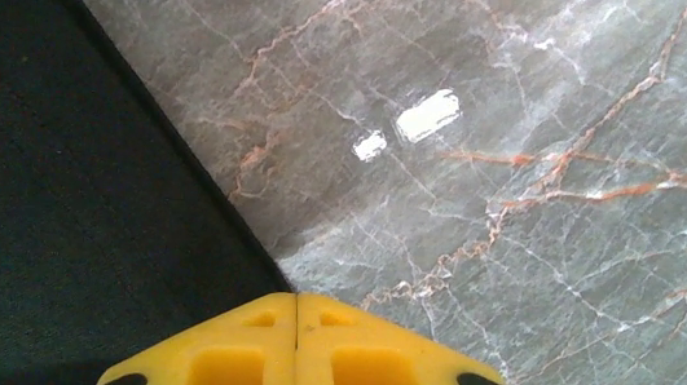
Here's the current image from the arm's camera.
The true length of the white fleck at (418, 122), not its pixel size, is 0.013 m.
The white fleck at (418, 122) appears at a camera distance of 0.105 m.
